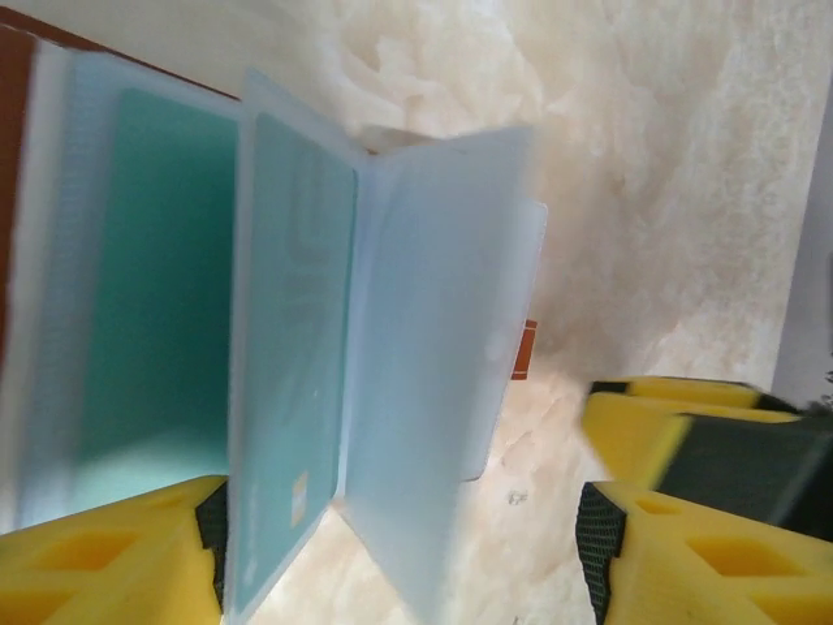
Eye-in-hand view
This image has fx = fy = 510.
Q1. Left/right offset of the teal credit card near (154, 422) with respect to the end effector?
[1] left 5.6cm
[2] right 5.6cm
A1. [1] left 5.6cm

Q2. How far must the jaws travel forward to reach the level of the teal credit card near (154, 422)?
[1] 3.3cm
[2] 1.9cm
[3] 9.8cm
[4] 5.7cm
A2. [2] 1.9cm

Q3. Estimate the vertical offset, in the gripper's frame, from the end-effector axis to the teal credit card near (154, 422).
A3. up 0.3cm

